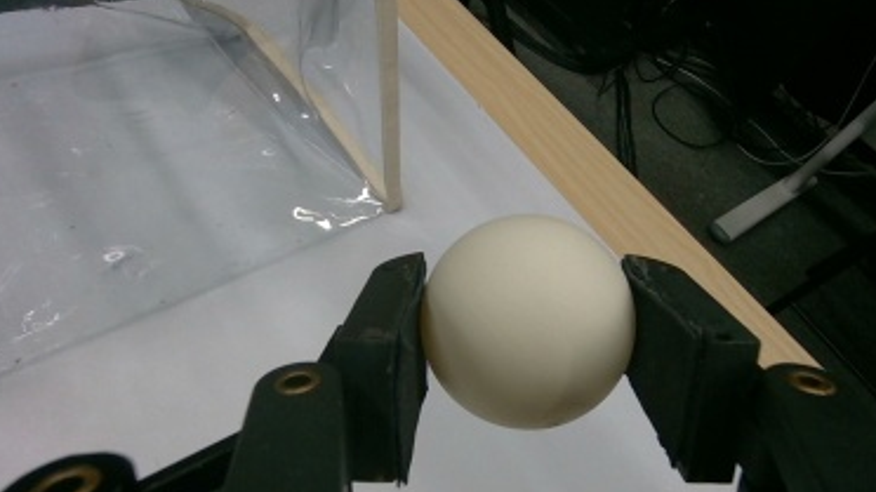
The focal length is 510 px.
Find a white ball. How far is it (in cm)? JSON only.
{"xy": [528, 309], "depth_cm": 8.1}
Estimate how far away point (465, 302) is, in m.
0.08
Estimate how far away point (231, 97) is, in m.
0.36
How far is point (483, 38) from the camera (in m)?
0.51
